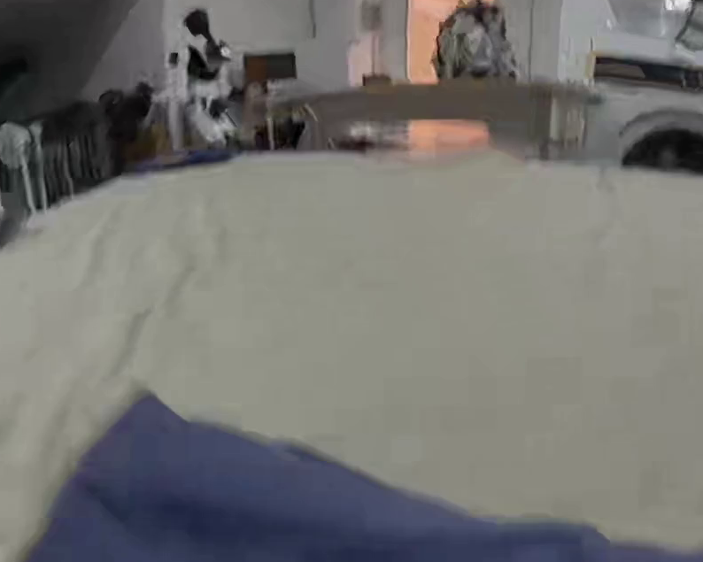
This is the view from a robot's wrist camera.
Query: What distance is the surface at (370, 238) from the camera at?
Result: Approximately 19.1 in.
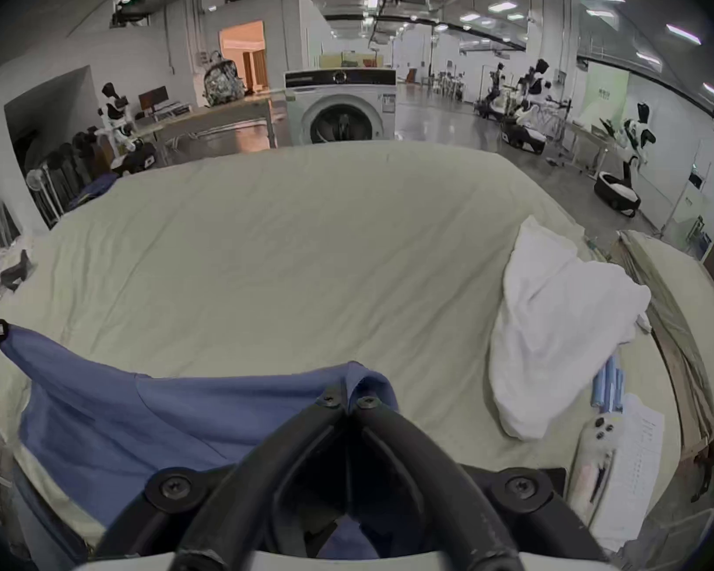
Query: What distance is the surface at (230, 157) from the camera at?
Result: Approximately 28.9 in.
